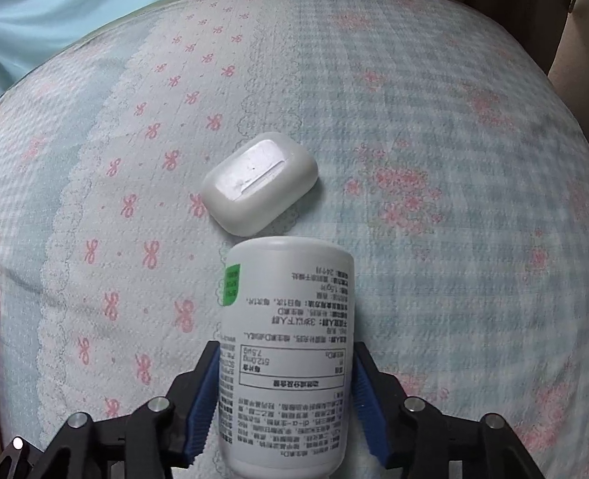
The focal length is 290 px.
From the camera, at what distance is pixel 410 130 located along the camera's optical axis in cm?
15.8

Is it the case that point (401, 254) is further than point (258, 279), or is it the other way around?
point (401, 254)

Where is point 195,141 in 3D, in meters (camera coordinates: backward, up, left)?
(-0.167, 0.064, 0.062)

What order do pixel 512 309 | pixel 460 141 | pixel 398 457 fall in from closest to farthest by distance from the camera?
pixel 398 457 → pixel 512 309 → pixel 460 141

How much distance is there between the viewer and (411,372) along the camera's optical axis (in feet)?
0.358

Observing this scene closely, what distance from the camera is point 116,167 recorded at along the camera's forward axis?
0.551 feet

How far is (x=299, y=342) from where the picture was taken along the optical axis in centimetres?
8.0

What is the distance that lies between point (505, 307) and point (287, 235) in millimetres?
119

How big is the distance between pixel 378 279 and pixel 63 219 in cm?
21.2

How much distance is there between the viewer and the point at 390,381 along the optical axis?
0.081 meters

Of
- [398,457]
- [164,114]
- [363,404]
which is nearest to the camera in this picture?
[398,457]

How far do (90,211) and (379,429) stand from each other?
0.660 feet

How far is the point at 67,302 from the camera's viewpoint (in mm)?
136

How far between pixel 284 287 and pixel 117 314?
0.353ft

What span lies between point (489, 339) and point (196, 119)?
8.55 inches

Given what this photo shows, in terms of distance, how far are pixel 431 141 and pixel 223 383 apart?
16.9cm

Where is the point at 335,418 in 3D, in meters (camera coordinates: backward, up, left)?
(-0.077, -0.056, -0.014)

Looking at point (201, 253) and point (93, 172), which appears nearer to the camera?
point (201, 253)

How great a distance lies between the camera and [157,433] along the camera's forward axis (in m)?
0.057

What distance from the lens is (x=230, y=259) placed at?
3.78 inches

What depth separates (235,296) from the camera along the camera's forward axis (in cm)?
8.9

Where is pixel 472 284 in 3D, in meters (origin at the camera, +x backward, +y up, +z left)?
(-0.121, -0.019, -0.089)

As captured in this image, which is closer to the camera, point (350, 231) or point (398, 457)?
point (398, 457)
